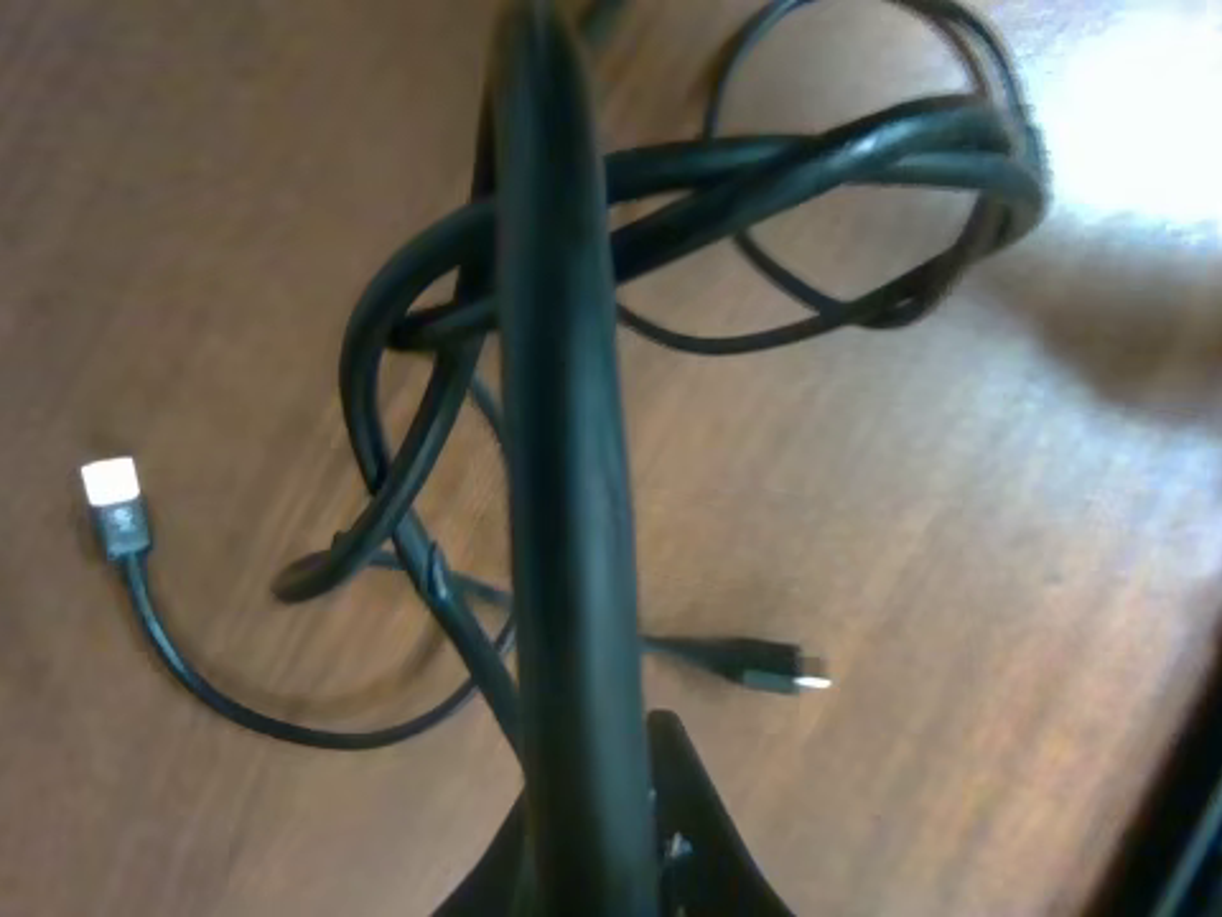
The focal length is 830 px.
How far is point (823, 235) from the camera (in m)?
0.301
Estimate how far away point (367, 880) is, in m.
0.297
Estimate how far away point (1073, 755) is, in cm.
33.1
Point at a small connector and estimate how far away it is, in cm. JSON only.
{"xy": [108, 475], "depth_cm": 27.4}
